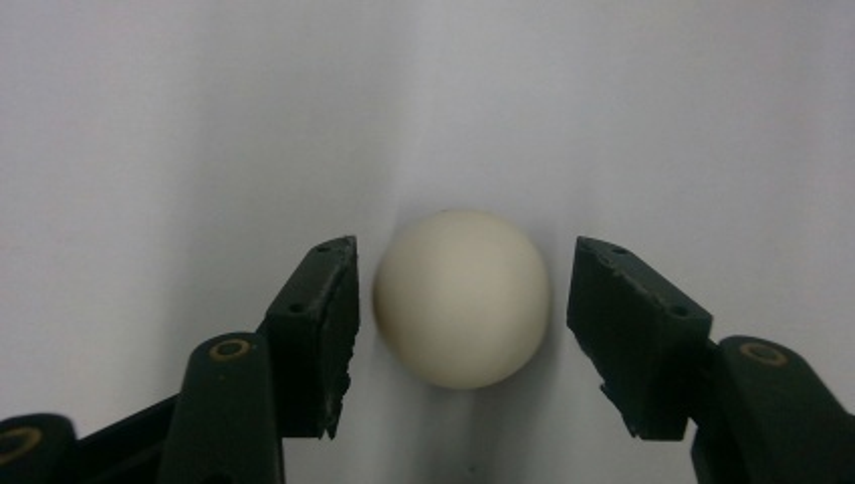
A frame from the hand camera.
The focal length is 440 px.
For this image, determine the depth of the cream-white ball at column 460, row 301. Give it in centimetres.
8.9 centimetres
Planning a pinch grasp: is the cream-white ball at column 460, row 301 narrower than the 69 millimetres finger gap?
yep
